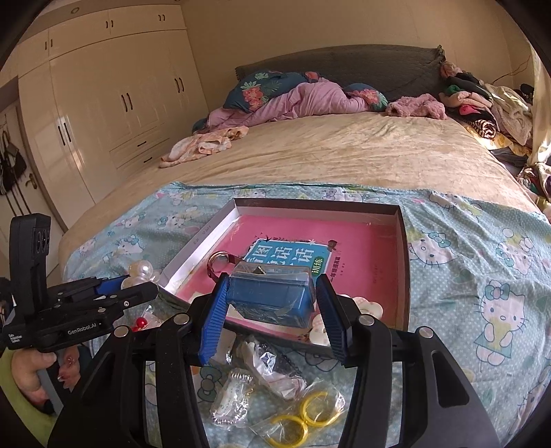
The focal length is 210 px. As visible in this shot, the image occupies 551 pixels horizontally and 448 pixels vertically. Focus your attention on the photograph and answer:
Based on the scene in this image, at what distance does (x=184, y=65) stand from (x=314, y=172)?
2.805 metres

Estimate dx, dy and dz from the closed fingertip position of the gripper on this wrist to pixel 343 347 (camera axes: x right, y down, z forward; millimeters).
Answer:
(24, 8, -64)

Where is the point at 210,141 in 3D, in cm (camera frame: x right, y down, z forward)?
(-33.9, -45.7, 103.7)

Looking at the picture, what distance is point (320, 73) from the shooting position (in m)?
1.532

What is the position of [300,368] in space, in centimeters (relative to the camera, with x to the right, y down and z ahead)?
(2.6, 13.9, 17.2)

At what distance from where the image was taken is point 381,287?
0.218 metres

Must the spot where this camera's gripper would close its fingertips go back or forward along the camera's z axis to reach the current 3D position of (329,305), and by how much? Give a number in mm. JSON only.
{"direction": "back", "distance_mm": 41}

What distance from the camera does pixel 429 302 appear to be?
0.181 metres

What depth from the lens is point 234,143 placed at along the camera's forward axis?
1031mm

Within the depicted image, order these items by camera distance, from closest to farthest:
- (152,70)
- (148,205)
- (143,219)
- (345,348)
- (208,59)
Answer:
(345,348), (143,219), (148,205), (152,70), (208,59)

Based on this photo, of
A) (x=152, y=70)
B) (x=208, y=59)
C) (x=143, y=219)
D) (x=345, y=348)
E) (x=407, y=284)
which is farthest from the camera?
(x=208, y=59)

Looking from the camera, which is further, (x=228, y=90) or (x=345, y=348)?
(x=228, y=90)

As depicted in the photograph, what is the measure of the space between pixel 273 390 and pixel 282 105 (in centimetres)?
152.1

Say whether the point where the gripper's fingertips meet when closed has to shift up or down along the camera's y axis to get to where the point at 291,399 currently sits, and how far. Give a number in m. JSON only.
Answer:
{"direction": "down", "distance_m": 0.122}

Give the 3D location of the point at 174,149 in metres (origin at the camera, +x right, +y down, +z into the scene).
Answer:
(-0.555, -0.428, 1.031)

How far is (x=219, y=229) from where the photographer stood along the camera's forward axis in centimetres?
37.0

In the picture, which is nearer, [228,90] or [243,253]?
[243,253]

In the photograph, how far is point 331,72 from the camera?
1481 millimetres

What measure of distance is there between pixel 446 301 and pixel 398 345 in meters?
0.192

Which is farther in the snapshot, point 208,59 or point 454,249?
point 208,59

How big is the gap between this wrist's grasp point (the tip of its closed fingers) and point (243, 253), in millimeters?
198

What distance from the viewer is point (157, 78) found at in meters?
1.770

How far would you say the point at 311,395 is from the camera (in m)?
0.144

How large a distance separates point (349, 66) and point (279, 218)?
1.840 metres

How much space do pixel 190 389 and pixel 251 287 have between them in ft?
0.198

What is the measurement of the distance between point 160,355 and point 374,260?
26.4 centimetres

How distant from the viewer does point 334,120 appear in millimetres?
1066
